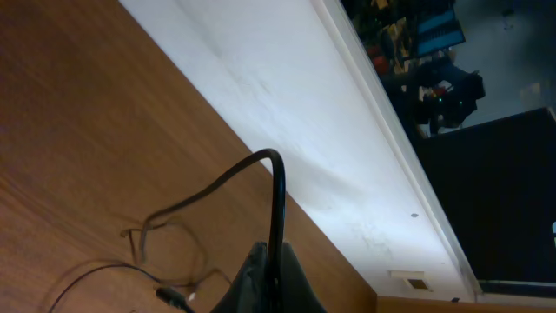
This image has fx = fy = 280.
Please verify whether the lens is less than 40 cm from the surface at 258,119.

nope

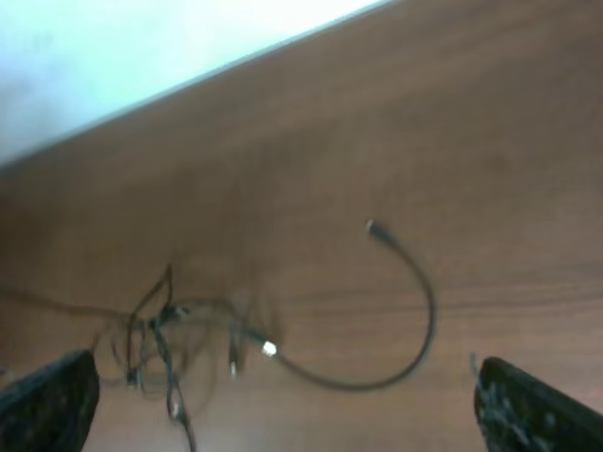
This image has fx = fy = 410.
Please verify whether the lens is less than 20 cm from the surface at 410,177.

nope

